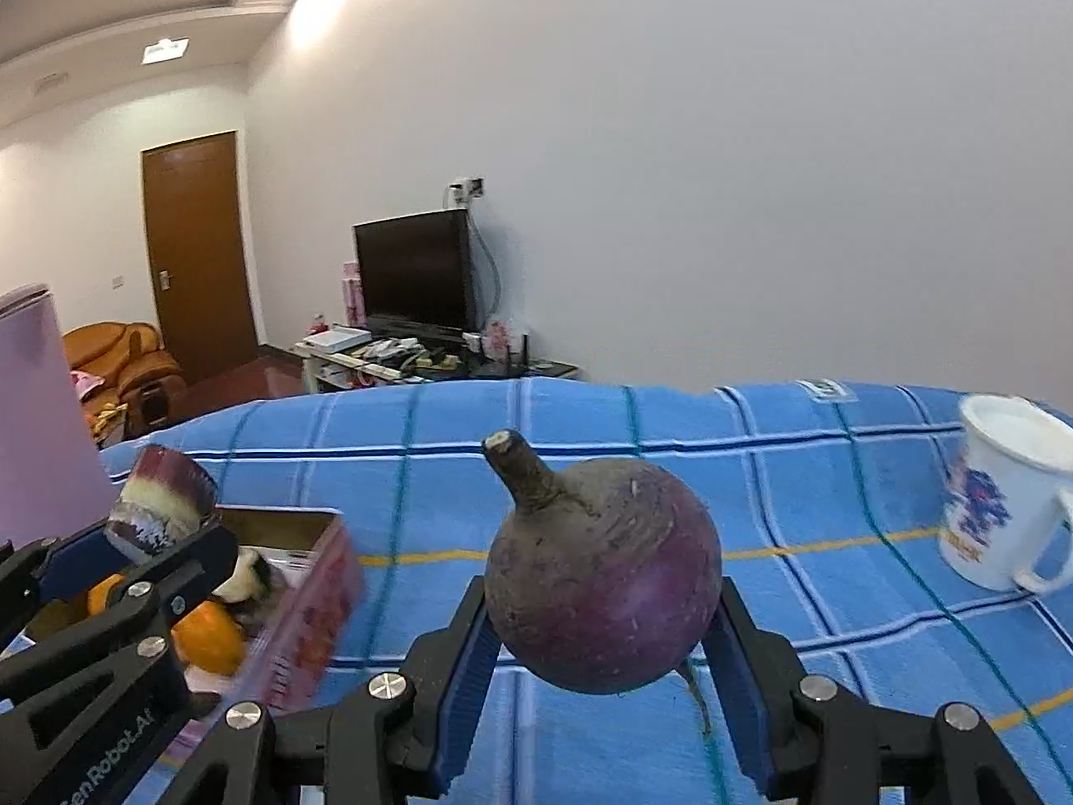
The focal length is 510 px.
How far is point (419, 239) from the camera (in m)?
1.679
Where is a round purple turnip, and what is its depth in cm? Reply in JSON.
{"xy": [603, 561], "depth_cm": 8.5}
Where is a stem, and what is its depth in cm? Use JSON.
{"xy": [512, 458], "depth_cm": 8.9}
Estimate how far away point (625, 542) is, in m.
0.086
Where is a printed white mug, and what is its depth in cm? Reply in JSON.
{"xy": [1014, 480], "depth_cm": 20.8}
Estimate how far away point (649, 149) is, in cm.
120.6
